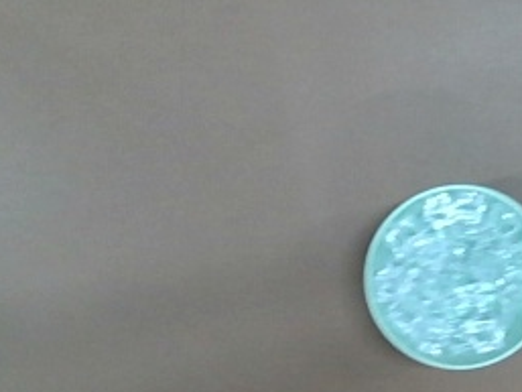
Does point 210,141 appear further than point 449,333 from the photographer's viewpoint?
Yes

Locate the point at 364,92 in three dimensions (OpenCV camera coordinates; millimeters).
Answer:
(79, -79, 601)

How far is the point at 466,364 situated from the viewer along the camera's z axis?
55.5 cm

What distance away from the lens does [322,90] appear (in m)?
0.61

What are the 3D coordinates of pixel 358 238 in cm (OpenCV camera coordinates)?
(7.6, 3.3, 60.9)

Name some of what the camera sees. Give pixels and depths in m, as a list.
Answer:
- bowl [458, 276]: 0.563 m

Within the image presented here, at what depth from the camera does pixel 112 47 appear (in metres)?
0.64

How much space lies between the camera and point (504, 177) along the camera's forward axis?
58.1cm

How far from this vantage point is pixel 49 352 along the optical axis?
672 mm

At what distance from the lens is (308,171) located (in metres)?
0.61

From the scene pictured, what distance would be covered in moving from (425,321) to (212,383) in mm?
186

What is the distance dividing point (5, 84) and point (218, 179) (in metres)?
0.18

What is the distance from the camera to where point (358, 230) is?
23.98 inches

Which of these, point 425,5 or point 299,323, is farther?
point 299,323

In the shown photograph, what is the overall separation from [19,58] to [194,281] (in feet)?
0.71

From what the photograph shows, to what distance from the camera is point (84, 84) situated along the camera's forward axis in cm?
64.9

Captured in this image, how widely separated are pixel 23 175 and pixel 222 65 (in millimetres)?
181

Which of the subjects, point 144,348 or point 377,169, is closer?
point 377,169
